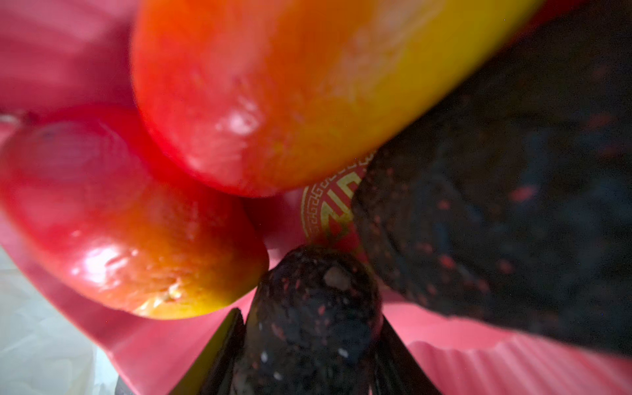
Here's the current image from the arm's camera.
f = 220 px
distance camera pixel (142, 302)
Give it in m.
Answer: 0.060
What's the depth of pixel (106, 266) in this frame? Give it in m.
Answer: 0.052
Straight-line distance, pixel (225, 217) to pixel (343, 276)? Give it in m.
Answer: 0.038
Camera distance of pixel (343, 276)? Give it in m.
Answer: 0.065
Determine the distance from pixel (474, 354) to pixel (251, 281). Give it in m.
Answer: 0.100
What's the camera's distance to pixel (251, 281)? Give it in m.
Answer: 0.078
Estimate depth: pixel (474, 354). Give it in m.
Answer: 0.095
